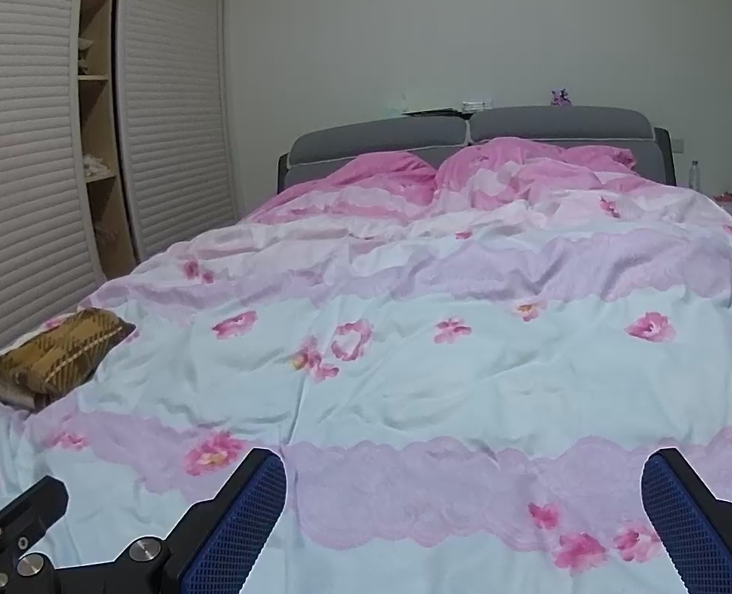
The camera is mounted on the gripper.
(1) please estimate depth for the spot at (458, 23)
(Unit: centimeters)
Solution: Roughly 208.9 centimeters.
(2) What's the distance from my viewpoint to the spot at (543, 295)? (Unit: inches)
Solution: Roughly 24.4 inches.
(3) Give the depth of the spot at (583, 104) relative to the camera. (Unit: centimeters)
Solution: Roughly 202.8 centimeters.
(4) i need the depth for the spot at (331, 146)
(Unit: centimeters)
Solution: Roughly 221.2 centimeters.
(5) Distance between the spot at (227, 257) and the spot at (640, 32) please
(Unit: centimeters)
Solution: Roughly 222.4 centimeters.
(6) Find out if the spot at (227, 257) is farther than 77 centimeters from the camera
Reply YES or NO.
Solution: YES.
